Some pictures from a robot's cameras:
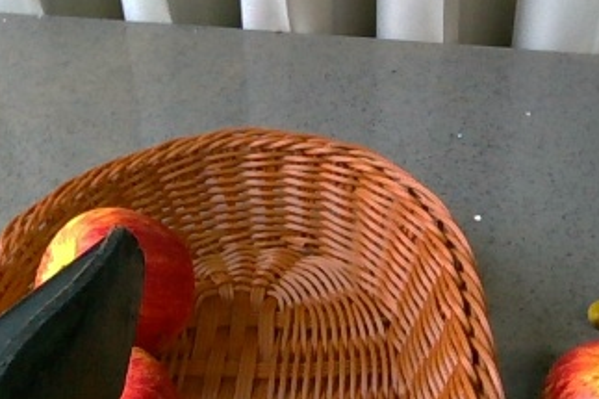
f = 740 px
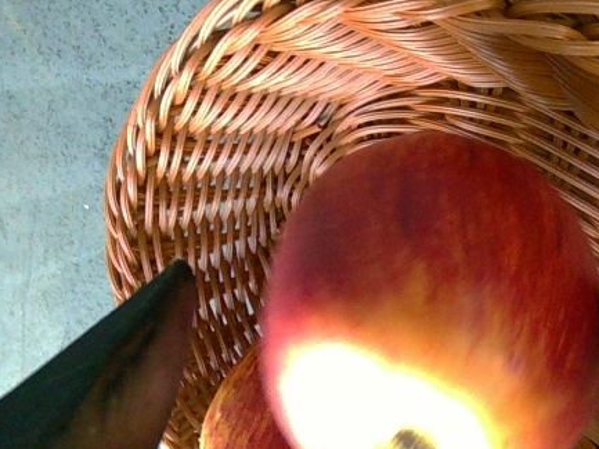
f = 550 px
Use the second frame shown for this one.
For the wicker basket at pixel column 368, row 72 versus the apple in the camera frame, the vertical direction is up.
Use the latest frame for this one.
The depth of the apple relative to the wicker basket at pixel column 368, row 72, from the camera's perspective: closer.
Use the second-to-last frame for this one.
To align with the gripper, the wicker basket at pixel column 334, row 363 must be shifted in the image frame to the right.
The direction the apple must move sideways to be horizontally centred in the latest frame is left.
